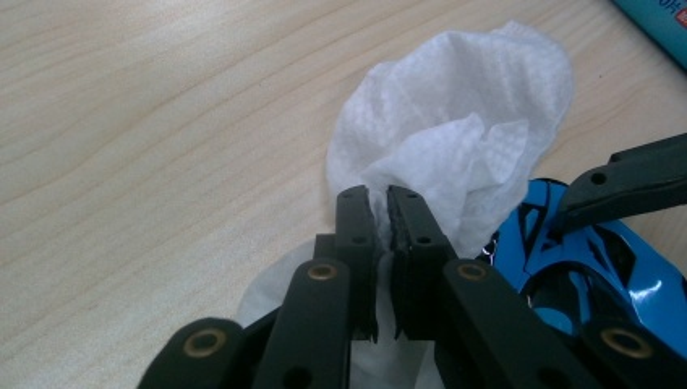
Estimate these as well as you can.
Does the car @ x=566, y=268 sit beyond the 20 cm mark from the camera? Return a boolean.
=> false
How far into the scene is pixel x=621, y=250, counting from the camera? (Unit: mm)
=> That's 106 mm.
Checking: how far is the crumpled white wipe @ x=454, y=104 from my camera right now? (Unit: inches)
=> I'd estimate 4.1 in.
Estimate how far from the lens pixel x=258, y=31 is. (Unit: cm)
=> About 13.9 cm from the camera.
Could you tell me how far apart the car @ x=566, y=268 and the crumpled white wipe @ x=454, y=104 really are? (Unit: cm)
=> Looks like 5.6 cm.
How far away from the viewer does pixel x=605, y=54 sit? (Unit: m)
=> Roughly 0.172 m from the viewpoint.
